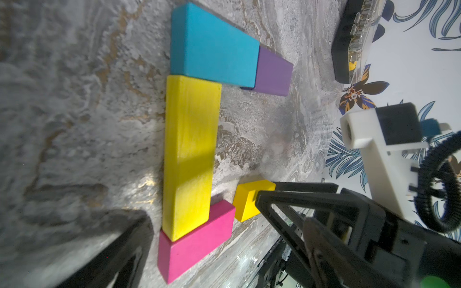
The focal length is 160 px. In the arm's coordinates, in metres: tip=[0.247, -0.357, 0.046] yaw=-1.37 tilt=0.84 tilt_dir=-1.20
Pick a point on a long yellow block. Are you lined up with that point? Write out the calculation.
Long yellow block: at (192, 149)
Where the gripper would land if it went straight down: (203, 208)
Error right in the picture ≈ -0.006 m
Error up in the picture ≈ 0.043 m
Picture right, in the arm's axes = (cos(yaw), sin(yaw)) = (cos(-1.37), sin(-1.37)) = (0.199, -0.980)
Picture up, in the arm's axes = (-sin(yaw), cos(yaw)) = (0.980, 0.199)
Move = error right × picture right + error up × picture up = -0.006 × (0.199, -0.980) + 0.043 × (0.980, 0.199) = (0.041, 0.014) m
Target = tip + move = (0.247, -0.357) + (0.041, 0.014) = (0.288, -0.343) m
Length of the move = √(0.041² + 0.014²) = 0.043 m
Lined up (within 0.02 m)? 0.043 ≥ 0.02, so no
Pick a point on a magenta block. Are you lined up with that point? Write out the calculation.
Magenta block: at (196, 246)
Where the gripper would land if it went straight down: (203, 208)
Error right in the picture ≈ -0.008 m
Error up in the picture ≈ -0.025 m
Picture right, in the arm's axes = (cos(yaw), sin(yaw)) = (cos(-1.37), sin(-1.37)) = (0.199, -0.980)
Picture up, in the arm's axes = (-sin(yaw), cos(yaw)) = (0.980, 0.199)
Move = error right × picture right + error up × picture up = -0.008 × (0.199, -0.980) + (-0.025) × (0.980, 0.199) = (-0.026, 0.003) m
Target = tip + move = (0.247, -0.357) + (-0.026, 0.003) = (0.221, -0.354) m
Length of the move = √((-0.026)² + 0.003²) = 0.026 m
Lined up (within 0.02 m)? 0.026 ≥ 0.02, so no
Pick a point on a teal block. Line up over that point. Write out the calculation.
Teal block: at (214, 48)
Where the gripper would land if it went straight down: (203, 208)
Error right in the picture ≈ 0.011 m
Error up in the picture ≈ 0.092 m
Picture right, in the arm's axes = (cos(yaw), sin(yaw)) = (cos(-1.37), sin(-1.37)) = (0.199, -0.980)
Picture up, in the arm's axes = (-sin(yaw), cos(yaw)) = (0.980, 0.199)
Move = error right × picture right + error up × picture up = 0.011 × (0.199, -0.980) + 0.092 × (0.980, 0.199) = (0.092, 0.008) m
Target = tip + move = (0.247, -0.357) + (0.092, 0.008) = (0.339, -0.349) m
Length of the move = √(0.092² + 0.008²) = 0.092 m
Lined up to begin with (within 0.02 m)? 0.092 ≥ 0.02, so no
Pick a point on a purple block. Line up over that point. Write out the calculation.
Purple block: at (273, 72)
Where the gripper would land if it went straight down: (203, 208)
Error right in the picture ≈ 0.077 m
Error up in the picture ≈ 0.081 m
Picture right, in the arm's axes = (cos(yaw), sin(yaw)) = (cos(-1.37), sin(-1.37)) = (0.199, -0.980)
Picture up, in the arm's axes = (-sin(yaw), cos(yaw)) = (0.980, 0.199)
Move = error right × picture right + error up × picture up = 0.077 × (0.199, -0.980) + 0.081 × (0.980, 0.199) = (0.095, -0.059) m
Target = tip + move = (0.247, -0.357) + (0.095, -0.059) = (0.342, -0.416) m
Length of the move = √(0.095² + (-0.059)²) = 0.112 m
Lined up to begin with (within 0.02 m)? 0.112 ≥ 0.02, so no
